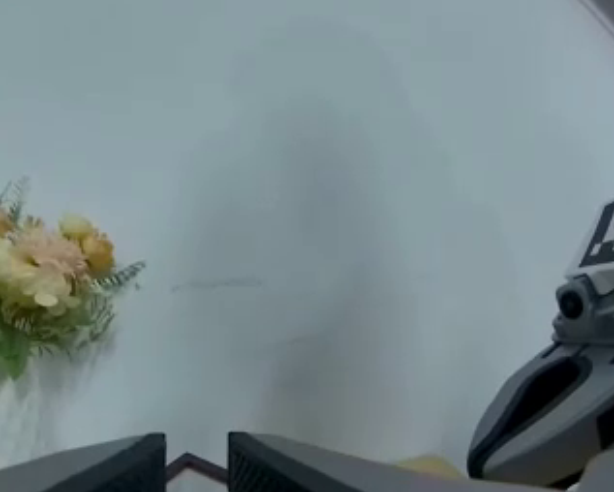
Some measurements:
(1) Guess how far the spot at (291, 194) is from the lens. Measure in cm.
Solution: 32.7
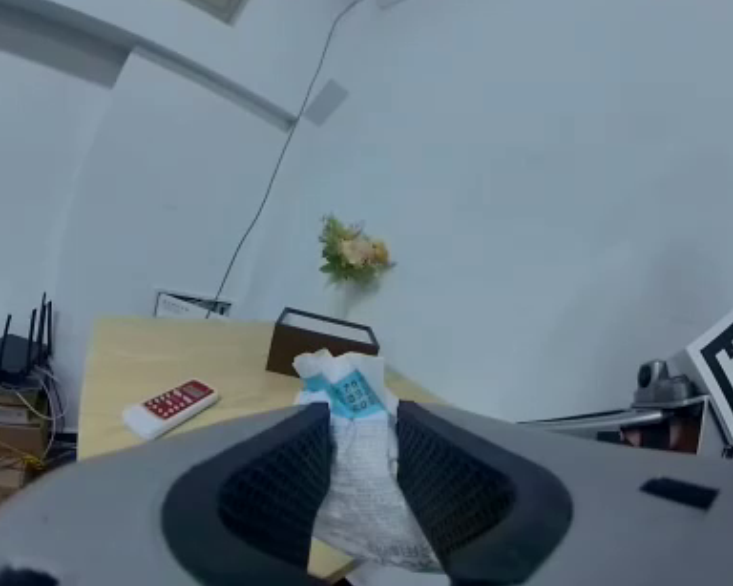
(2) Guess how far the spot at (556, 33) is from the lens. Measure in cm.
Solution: 47.7
